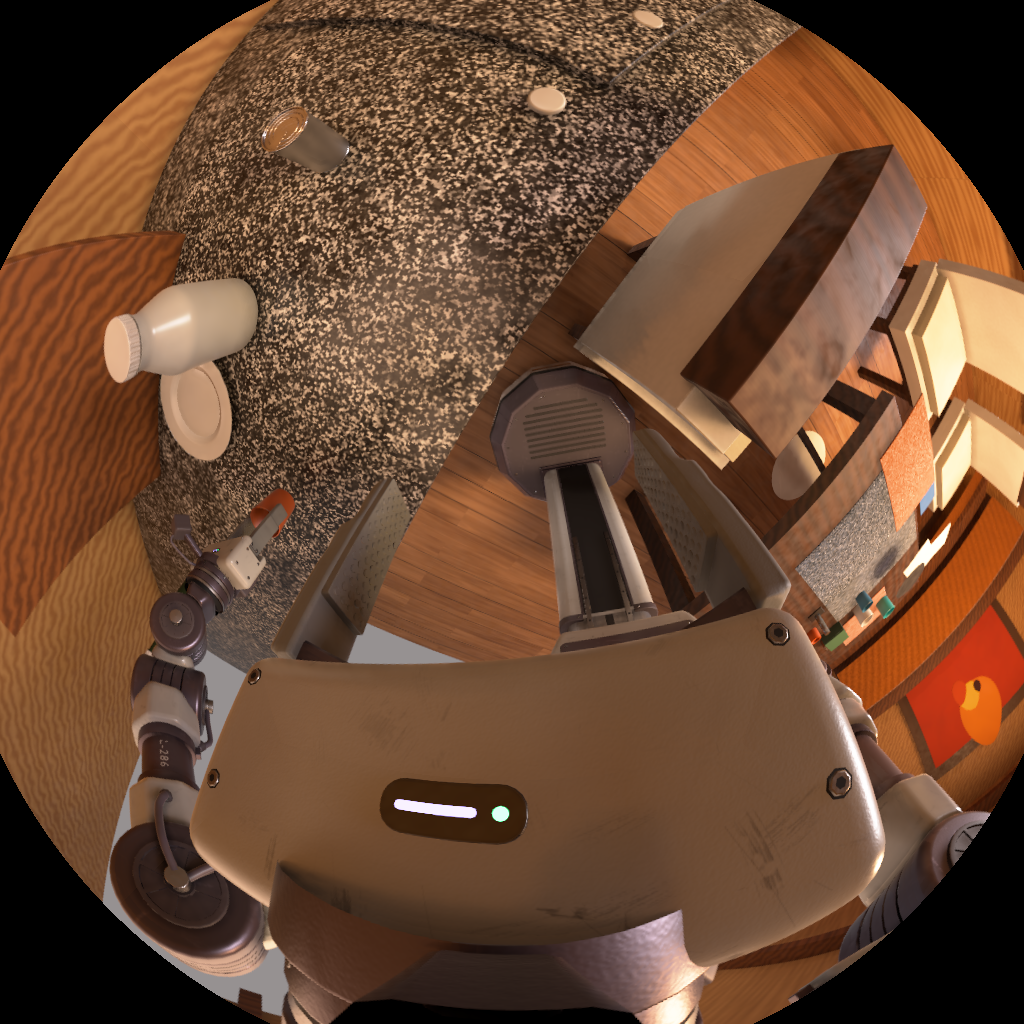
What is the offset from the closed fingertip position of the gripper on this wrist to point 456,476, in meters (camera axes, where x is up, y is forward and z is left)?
(0.144, 1.372, 0.250)

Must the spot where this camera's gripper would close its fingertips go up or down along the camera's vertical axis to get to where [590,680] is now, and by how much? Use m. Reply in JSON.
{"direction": "down", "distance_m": 0.038}

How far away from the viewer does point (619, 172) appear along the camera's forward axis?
0.247 metres

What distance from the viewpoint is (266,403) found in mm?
420

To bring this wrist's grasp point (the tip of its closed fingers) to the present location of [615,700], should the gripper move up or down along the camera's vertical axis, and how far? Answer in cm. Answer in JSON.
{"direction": "down", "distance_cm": 4.0}

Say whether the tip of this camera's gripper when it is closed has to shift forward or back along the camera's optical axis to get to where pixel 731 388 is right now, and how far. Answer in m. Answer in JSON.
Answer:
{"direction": "forward", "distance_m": 0.059}

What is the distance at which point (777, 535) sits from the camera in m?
0.735

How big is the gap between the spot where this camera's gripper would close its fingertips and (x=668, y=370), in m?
0.274

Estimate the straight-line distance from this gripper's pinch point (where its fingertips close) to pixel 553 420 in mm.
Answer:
1011

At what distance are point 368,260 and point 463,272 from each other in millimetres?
125

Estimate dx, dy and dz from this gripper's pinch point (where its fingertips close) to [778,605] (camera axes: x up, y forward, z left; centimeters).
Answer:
(-3.6, -8.9, -5.7)

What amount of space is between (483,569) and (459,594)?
0.264m

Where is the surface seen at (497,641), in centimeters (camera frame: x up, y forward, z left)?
(-89.4, 224.0, 10.0)

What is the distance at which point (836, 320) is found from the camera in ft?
0.496

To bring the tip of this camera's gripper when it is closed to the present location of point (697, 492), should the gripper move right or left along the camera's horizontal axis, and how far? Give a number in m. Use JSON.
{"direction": "right", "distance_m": 0.052}

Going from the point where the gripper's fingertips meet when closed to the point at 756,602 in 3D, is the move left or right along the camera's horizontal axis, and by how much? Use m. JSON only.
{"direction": "right", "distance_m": 0.050}

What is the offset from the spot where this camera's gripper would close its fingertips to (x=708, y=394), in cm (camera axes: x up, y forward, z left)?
(8.5, 10.1, -16.7)

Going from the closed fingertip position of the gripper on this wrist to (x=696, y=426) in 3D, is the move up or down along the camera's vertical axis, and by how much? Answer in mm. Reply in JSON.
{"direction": "up", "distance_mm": 66}

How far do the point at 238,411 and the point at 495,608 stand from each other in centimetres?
181.2

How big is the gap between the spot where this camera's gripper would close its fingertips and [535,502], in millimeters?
1448
